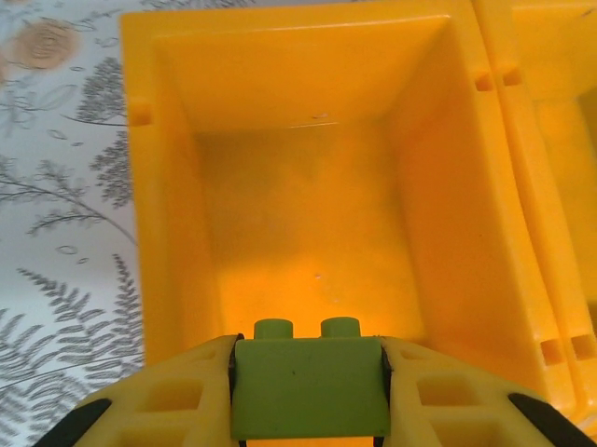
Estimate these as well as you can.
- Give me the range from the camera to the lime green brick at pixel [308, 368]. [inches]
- 3.0 in.
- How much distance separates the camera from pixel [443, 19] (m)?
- 0.126 m.
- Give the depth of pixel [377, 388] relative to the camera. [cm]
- 6.9 cm.
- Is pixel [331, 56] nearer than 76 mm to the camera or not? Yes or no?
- No.
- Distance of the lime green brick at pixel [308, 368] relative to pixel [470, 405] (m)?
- 0.031 m.
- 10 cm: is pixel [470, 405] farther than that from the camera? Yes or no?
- No.
